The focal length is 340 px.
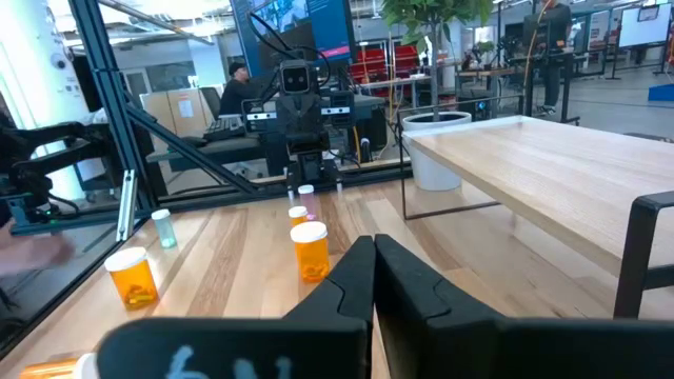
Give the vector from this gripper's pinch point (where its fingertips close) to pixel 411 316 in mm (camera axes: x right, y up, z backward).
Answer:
(3, -5, 45)

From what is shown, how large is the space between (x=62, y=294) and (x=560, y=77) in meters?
5.039

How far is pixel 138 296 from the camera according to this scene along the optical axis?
0.420m

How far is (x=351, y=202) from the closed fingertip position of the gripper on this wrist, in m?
0.568

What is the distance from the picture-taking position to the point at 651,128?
3376 mm

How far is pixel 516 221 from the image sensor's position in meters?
0.524

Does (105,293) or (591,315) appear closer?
(591,315)

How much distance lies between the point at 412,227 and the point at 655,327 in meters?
0.518

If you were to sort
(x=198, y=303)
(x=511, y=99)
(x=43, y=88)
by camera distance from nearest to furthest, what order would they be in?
(x=198, y=303), (x=43, y=88), (x=511, y=99)

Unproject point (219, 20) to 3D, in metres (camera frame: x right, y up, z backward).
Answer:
(-1.369, 1.916, -3.819)

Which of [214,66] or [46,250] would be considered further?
[214,66]

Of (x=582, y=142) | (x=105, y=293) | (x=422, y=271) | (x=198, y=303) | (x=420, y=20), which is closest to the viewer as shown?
(x=422, y=271)

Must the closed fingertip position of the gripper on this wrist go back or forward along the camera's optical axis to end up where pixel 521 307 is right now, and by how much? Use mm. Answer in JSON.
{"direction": "forward", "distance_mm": 238}

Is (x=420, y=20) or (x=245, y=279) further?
(x=420, y=20)

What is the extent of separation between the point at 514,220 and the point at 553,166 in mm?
245

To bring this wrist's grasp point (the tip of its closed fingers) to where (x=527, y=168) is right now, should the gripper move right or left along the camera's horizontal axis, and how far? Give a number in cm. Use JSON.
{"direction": "right", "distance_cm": 15.7}

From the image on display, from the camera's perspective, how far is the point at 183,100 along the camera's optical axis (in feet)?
15.616

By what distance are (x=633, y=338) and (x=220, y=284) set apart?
0.473 m

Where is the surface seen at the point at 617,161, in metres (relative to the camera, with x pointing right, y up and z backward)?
(0.241, 0.025, -0.294)

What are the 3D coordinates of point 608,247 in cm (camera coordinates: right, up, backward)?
(13.8, -3.0, -17.5)

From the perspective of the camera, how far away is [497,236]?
48.7cm

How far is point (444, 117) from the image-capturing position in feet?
2.267

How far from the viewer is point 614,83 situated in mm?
4900

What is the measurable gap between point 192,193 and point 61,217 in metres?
0.279

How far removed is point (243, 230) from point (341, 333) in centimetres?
61.1

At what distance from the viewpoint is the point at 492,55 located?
4272 millimetres

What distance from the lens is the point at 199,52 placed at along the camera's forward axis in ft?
13.291
